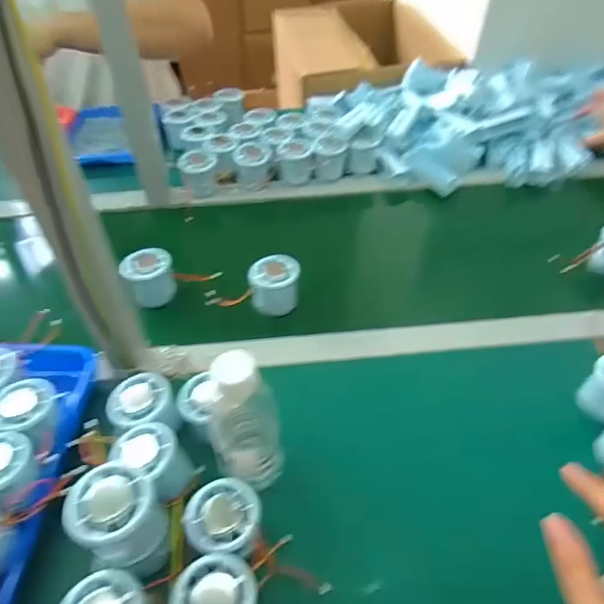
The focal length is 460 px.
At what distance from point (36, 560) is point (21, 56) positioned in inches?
15.04

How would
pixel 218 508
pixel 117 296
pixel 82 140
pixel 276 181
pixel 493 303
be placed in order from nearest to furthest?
pixel 218 508, pixel 117 296, pixel 276 181, pixel 82 140, pixel 493 303

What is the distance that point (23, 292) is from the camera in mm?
1072

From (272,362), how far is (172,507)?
0.18m

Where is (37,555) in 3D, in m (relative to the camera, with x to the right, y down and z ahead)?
(-0.220, 0.211, 0.374)

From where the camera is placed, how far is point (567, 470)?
306 millimetres

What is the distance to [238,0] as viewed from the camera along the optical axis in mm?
2309

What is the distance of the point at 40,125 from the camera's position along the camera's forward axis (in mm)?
316

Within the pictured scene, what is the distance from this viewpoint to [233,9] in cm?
234.9

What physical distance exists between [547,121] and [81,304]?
2.883 ft

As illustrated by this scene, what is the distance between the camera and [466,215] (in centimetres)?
96.5

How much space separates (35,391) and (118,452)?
127mm

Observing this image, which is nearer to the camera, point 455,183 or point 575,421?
point 575,421

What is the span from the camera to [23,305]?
107.4 cm

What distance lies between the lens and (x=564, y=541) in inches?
11.21

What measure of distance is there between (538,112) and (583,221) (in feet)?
0.73

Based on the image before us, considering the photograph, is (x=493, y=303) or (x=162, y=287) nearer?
(x=162, y=287)

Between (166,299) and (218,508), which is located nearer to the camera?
(218,508)

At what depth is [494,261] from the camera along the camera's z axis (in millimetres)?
968

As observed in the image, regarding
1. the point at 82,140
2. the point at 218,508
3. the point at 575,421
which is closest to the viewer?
the point at 218,508

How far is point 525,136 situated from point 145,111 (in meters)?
0.66

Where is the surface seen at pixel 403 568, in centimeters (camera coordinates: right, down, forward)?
(12.1, 32.1, 55.4)

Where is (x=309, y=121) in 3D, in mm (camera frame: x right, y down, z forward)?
(13, -328, 846)
